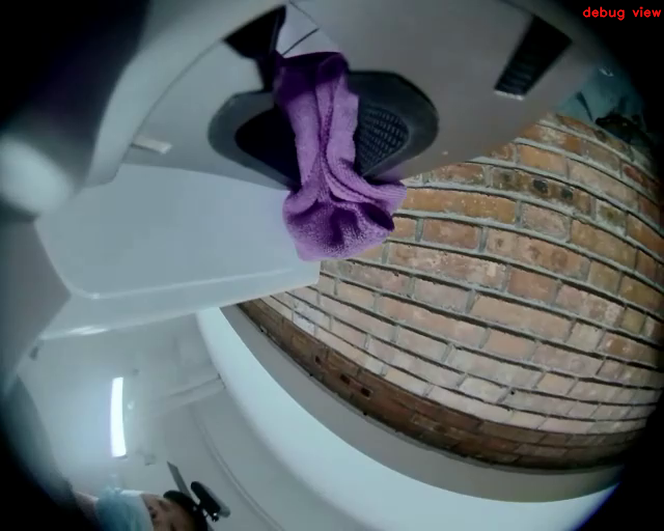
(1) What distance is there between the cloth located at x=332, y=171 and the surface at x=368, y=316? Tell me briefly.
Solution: Looks like 35.2 cm.
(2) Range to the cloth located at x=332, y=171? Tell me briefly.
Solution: Around 9.0 cm.
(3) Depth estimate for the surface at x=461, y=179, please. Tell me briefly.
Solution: I'd estimate 22.0 cm.
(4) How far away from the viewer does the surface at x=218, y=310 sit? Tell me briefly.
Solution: 82.5 cm from the camera.
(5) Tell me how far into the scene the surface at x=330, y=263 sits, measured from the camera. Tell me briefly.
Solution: 43.4 cm.
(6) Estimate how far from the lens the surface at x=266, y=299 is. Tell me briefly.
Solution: It's about 68.9 cm away.
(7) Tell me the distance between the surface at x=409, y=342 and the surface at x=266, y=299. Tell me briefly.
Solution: Just about 60.7 cm.
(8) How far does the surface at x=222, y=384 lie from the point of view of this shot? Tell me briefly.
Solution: Approximately 142.6 cm.
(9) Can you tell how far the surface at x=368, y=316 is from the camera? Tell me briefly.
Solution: Depth: 37.3 cm.
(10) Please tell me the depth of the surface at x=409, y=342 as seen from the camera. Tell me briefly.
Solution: The surface at x=409, y=342 sits about 31.2 cm away.
